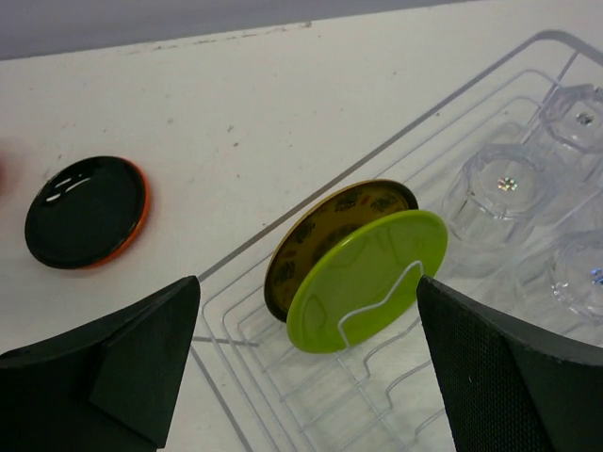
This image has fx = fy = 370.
- Would the fingertips go beyond being level with the brown-yellow patterned plate at (367, 201) if the gripper moved 8 centimetres the way it points?
(A) Yes
(B) No
- (B) No
- Considering only the vertical axis of the image, is the dish rack at (369, 395) down or up from the lime green plate at (352, 278)?
(A) up
(B) down
- (B) down
- Assuming the dish rack at (369, 395) stays put, should the brown-yellow patterned plate at (367, 201) be carried down or up in the picture to reach it?
(A) down
(B) up
- (A) down
- How should the gripper move sideways to line up with the lime green plate at (352, 278): to the left or to the right?
(A) right
(B) left
- (A) right
- As the picture shows it, must the brown-yellow patterned plate at (367, 201) be moved right or left so that it lines up with the unmoving gripper?
(A) left
(B) right
- (A) left
- If the gripper heads right from where it is now, is it moving toward the dish rack at (369, 395)?
(A) No
(B) Yes
- (B) Yes
